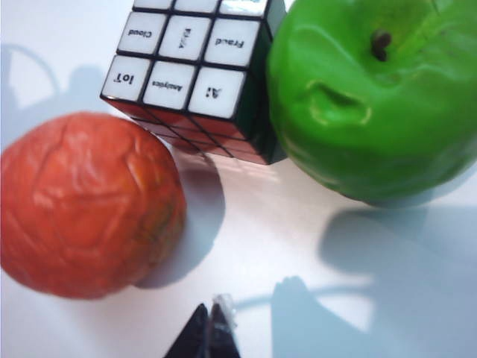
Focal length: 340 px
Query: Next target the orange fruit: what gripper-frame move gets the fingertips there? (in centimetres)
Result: 4.1 left, 1.6 up, 2.9 forward
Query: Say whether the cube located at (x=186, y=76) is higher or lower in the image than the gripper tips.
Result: higher
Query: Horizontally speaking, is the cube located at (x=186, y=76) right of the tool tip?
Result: no
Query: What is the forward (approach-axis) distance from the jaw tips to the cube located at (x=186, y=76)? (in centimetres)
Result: 5.8
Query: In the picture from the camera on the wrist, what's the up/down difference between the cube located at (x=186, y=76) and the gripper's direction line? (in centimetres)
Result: 5.0 up
